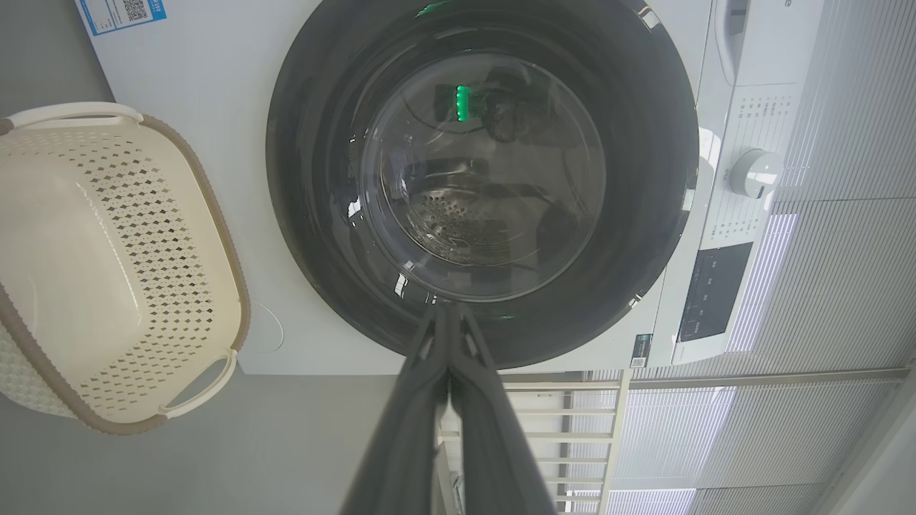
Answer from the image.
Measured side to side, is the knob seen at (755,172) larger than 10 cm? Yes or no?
No.

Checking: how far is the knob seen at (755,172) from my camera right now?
~367 mm.

